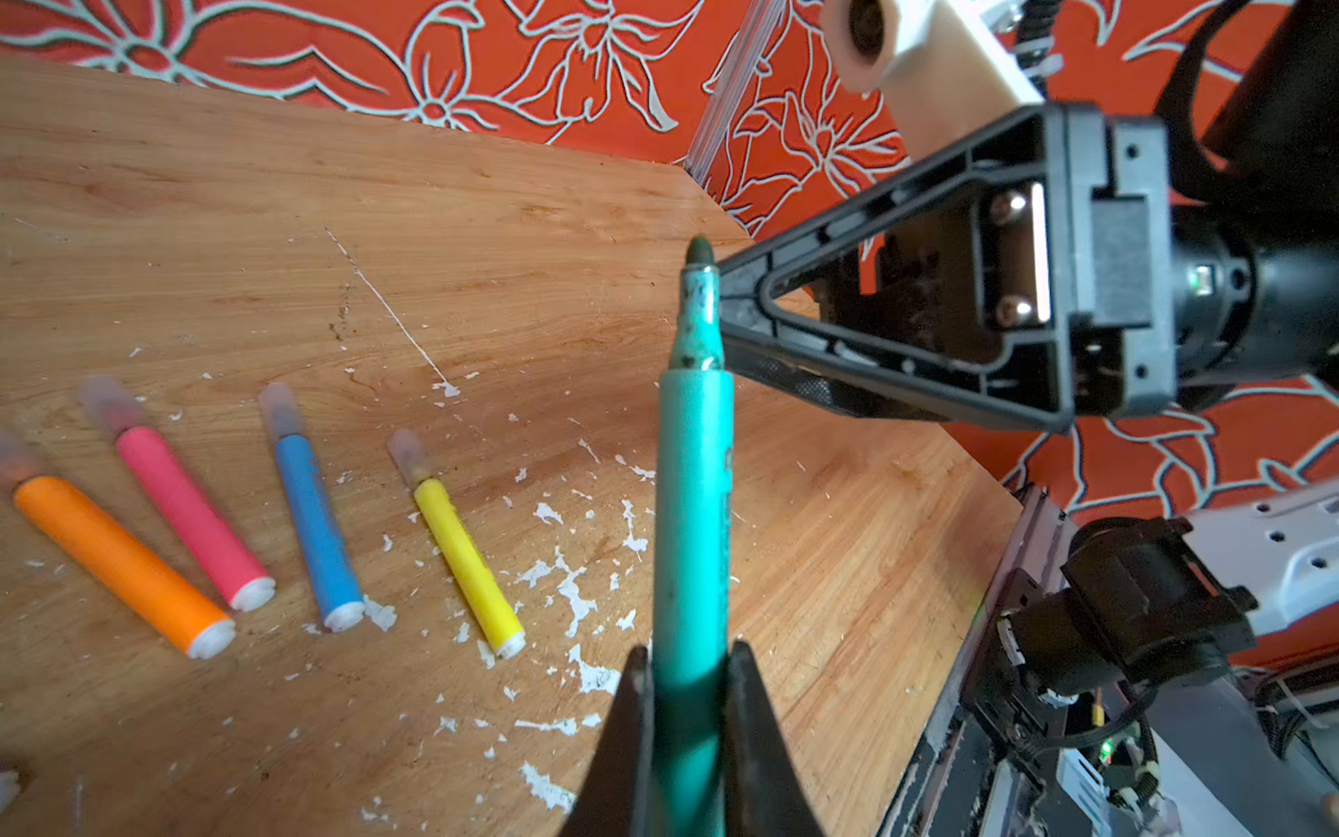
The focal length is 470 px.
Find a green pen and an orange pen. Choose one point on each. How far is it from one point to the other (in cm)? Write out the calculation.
Green pen: at (694, 463), depth: about 8.2 cm
Orange pen: at (137, 585), depth: about 18.3 cm
Difference across the image: about 22.2 cm
Depth difference = 18.3 - 8.2 = 10.1 cm
Straight-line distance = sqrt(difference across the image^2 + depth difference^2) = sqrt(22.2^2 + 10.1^2) = 24.4 cm
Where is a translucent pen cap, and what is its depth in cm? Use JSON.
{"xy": [406, 448], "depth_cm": 26.9}
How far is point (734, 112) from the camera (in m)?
0.823
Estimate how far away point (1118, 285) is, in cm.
10.3
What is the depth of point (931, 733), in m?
0.317
